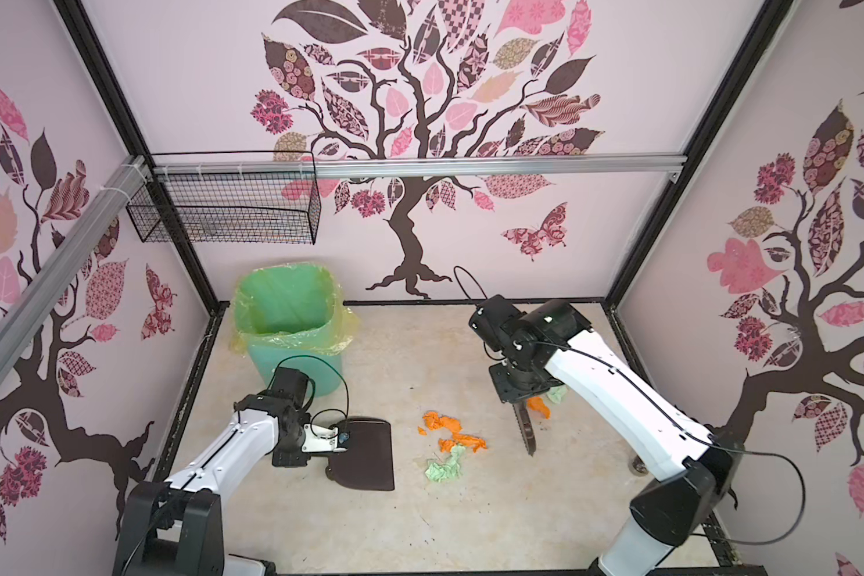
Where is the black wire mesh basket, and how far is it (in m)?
(193, 197), 0.952 m
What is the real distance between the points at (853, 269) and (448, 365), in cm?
74.2
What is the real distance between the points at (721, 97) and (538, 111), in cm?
34.5
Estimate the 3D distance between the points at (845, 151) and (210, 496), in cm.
99.2
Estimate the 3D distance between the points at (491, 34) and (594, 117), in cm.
28.5
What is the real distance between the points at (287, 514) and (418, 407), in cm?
37.0
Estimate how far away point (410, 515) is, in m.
0.859
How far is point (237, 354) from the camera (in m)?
0.883
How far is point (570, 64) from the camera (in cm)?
80.2
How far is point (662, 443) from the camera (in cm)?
45.1
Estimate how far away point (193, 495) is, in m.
0.443
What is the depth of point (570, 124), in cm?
89.3
